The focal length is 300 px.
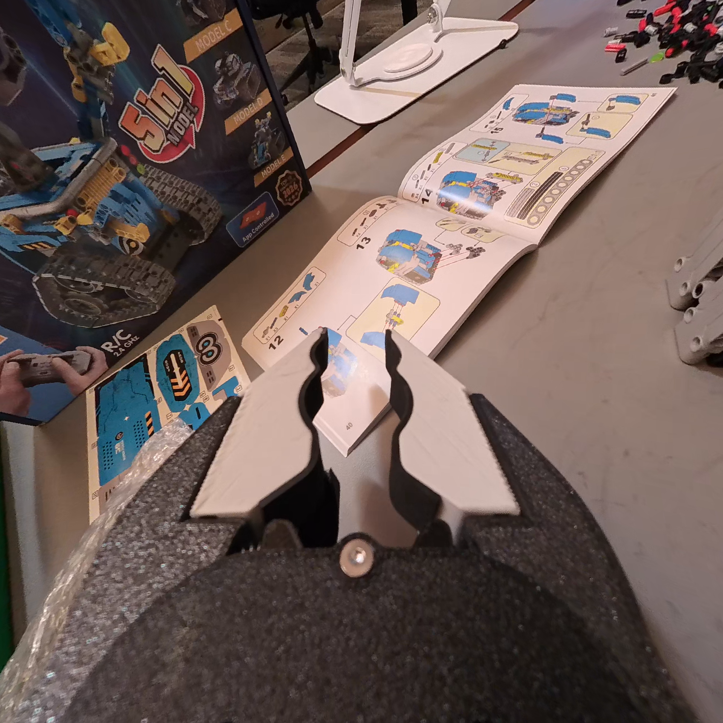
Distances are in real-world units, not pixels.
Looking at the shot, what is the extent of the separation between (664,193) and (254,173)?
299mm

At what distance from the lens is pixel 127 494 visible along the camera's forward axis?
0.152m

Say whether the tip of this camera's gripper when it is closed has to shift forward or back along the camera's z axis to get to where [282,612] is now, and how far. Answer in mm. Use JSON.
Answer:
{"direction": "back", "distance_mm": 107}

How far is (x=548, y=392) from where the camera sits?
0.516 feet

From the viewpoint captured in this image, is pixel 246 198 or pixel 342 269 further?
pixel 246 198

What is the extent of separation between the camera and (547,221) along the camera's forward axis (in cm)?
19.9

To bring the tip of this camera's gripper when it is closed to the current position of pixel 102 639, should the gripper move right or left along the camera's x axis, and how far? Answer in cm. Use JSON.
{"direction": "left", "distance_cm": 3.9}

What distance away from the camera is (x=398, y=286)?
0.205 meters

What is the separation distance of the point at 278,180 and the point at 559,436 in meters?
0.298

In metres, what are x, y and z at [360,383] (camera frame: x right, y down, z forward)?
(-0.001, 0.014, 0.186)

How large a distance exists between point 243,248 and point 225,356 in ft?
0.394

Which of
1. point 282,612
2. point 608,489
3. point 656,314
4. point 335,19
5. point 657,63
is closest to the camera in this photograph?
point 282,612

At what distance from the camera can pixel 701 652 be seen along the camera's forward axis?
10.3cm

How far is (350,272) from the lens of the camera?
0.740 feet

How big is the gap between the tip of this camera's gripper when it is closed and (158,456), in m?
0.132

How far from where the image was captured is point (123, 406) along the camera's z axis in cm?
23.8

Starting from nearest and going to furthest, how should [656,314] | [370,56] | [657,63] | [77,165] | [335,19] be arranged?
[656,314] < [77,165] < [657,63] < [370,56] < [335,19]

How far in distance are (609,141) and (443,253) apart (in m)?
0.160

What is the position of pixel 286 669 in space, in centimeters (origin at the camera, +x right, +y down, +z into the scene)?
(-1.0, 4.1, 4.0)

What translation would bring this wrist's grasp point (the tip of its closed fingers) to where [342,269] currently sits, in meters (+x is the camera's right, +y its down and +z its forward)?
(-0.014, -0.055, 0.077)

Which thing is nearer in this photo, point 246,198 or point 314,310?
point 314,310

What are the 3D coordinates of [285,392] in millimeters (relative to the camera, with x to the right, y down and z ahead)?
(-24, 10, 94)

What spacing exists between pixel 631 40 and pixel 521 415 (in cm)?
38.9

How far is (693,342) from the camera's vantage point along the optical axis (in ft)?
0.457

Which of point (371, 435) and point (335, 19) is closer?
point (371, 435)

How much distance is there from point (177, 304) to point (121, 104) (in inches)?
5.54

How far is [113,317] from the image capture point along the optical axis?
0.799ft
